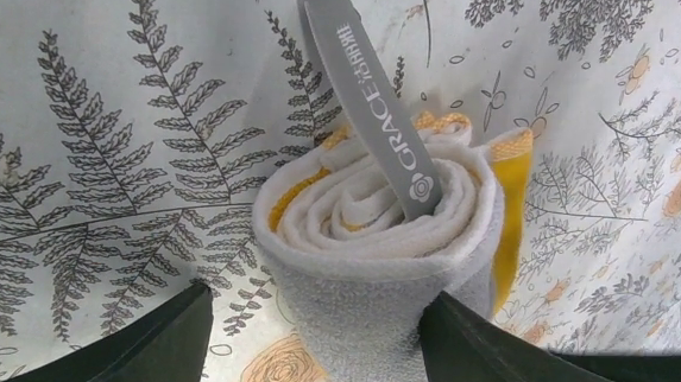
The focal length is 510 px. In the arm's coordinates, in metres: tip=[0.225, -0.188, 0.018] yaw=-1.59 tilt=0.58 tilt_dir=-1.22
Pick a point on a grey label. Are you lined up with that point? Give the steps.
Grey label: pixel (377, 114)
Spot straight below the gripper: (313, 296)
Error right in the picture ≈ 0.020 m
Error up in the picture ≈ 0.052 m
Picture right, in the arm's axes = (cos(yaw), sin(yaw)) = (cos(-1.59), sin(-1.59)) = (-0.019, -1.000)
Picture up, in the arm's axes = (-sin(yaw), cos(yaw)) = (1.000, -0.019)
Move = error right × picture right + error up × picture up = 0.020 × (-0.019, -1.000) + 0.052 × (1.000, -0.019) = (0.052, -0.021) m
Goal = tip + move = (0.225, -0.188) + (0.052, -0.021) = (0.277, -0.209) m
Length of the move = √(0.052² + (-0.021)²) = 0.056 m
Lined up (within 0.02 m)? 0.056 ≥ 0.02, so no
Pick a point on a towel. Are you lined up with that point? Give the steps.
Towel: pixel (363, 265)
Spot straight below the gripper: (313, 296)
Error right in the picture ≈ 0.003 m
Error up in the picture ≈ 0.026 m
Picture right, in the arm's axes = (cos(yaw), sin(yaw)) = (cos(-1.59), sin(-1.59)) = (-0.019, -1.000)
Picture up, in the arm's axes = (-sin(yaw), cos(yaw)) = (1.000, -0.019)
Move = error right × picture right + error up × picture up = 0.003 × (-0.019, -1.000) + 0.026 × (1.000, -0.019) = (0.026, -0.003) m
Goal = tip + move = (0.225, -0.188) + (0.026, -0.003) = (0.251, -0.191) m
Length of the move = √(0.026² + (-0.003)²) = 0.026 m
Lined up (within 0.02 m)? 0.026 ≥ 0.02, so no
